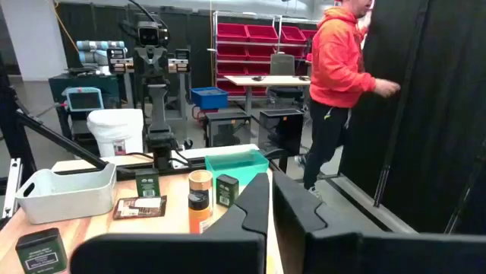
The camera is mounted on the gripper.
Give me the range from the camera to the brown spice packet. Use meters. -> 0.637
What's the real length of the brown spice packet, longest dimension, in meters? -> 0.122
